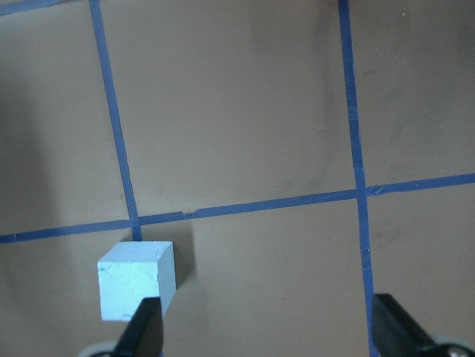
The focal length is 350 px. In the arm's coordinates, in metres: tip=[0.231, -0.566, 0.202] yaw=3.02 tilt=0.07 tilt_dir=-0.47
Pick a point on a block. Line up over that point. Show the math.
Block: at (136, 271)
Spot straight below the gripper: (263, 215)
Offset right in the image ≈ -0.120 m
Offset up in the image ≈ -0.041 m
Image right, in the arm's axes = (cos(yaw), sin(yaw)) = (cos(3.02), sin(3.02)) = (-0.993, 0.121)
Image up, in the arm's axes = (-sin(yaw), cos(yaw)) = (-0.121, -0.993)
Move = offset right × image right + offset up × image up = -0.120 × (-0.993, 0.121) + (-0.041) × (-0.121, -0.993) = (0.124, 0.026) m
Target = tip + move = (0.231, -0.566) + (0.124, 0.026) = (0.355, -0.540) m
Length of the move = √(0.124² + 0.026²) = 0.127 m
Lined up to begin with (within 0.02 m)? 0.127 ≥ 0.02, so no
